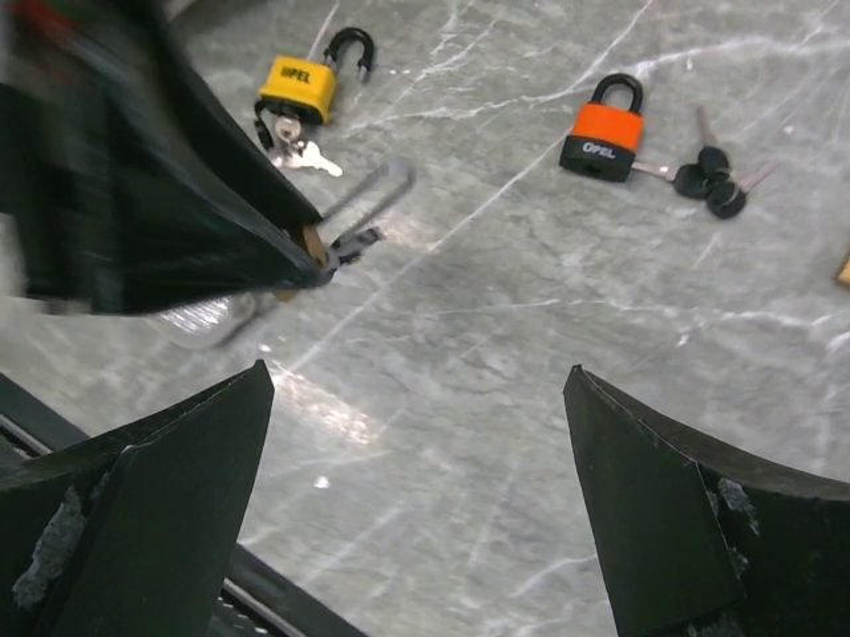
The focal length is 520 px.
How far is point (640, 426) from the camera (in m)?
0.098
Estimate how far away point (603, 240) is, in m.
0.351
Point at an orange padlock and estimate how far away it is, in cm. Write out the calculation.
Position in the image: (600, 146)
Opposite edges: (591, 176), (625, 74)
Apparent size = √((625 − 591)² + (176 − 74)²) = 108 px
Real size ≈ 7.4 cm
Distance from the camera = focal length × real size / apparent size = 520 × 7.4 / 108 = 35.6 cm
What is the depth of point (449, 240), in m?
0.370
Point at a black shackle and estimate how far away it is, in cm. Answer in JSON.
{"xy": [349, 33], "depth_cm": 39.0}
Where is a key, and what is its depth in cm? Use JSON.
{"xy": [688, 182], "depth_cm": 34.0}
